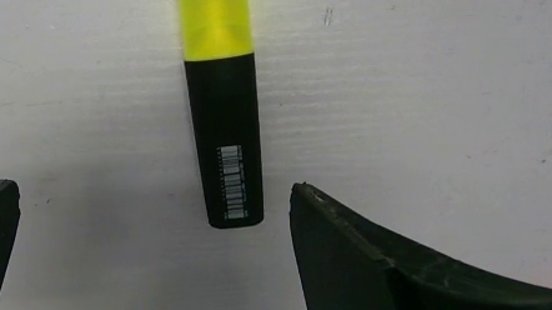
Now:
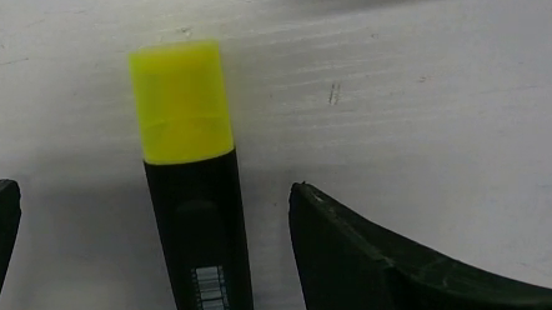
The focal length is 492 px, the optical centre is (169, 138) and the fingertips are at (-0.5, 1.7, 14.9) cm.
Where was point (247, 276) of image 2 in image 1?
[259, 161]
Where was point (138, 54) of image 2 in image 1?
out of view
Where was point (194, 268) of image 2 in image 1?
[219, 146]
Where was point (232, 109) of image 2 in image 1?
[253, 24]
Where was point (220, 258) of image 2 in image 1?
[240, 137]
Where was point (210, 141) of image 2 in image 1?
[236, 43]
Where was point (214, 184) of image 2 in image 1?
[237, 76]
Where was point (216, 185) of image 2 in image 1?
[239, 77]
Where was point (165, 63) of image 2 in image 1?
out of view
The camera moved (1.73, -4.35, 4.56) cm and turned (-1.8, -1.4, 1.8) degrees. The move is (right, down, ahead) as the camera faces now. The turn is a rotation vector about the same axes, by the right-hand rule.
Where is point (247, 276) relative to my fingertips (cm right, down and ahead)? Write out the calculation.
In image 1: (259, 161)
Lens distortion: small
Without the rotation = (259, 161) rotated by (1.8, 1.4, -1.8) degrees = (272, 143)
Disparity in y = 143 - 276 = -133 px
Pixels from centre = 143 - 138 = 5 px
Depth = (focal length · move down - pixels from centre · move ahead) / disparity = (492 · (-4.35) - 5 · 4.56) / (-133) = (-2140.2 - 22.8) / (-133) = -2163 / (-133) = 16.3 cm
Right of the camera = (x - centre x) · depth / focal length = (247 - 169) · 16.3 / 492 = 2.6 cm
Down from the camera = (y - centre y) · depth / focal length = (276 - 138) · 16.3 / 492 = 4.6 cm
From the fingertips = (right, down, depth) - fingertips = (2.6, 4.6, 16.3) - (-0.5, 1.7, 14.9) = (3.1, 2.9, 1.4) cm
If I closed now, would that point be between the fingertips? no
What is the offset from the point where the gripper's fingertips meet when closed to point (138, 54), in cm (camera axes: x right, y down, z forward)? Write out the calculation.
In image 1: out of view, so can't triangulate
Depth by eye ≈ 13.9 cm
Right of the camera = (x - centre x) · depth / focal length = (138 - 169) · 13.9 / 492 = -0.9 cm
Down from the camera = (y - centre y) · depth / focal length = (54 - 138) · 13.9 / 492 = -2.4 cm
From the fingertips = (right, down, depth) - fingertips = (-0.9, -2.4, 13.9) - (-0.5, 1.7, 14.9) = (-0.4, -4.1, -1.0) cm
If I closed now, would that point be between the fingertips? no
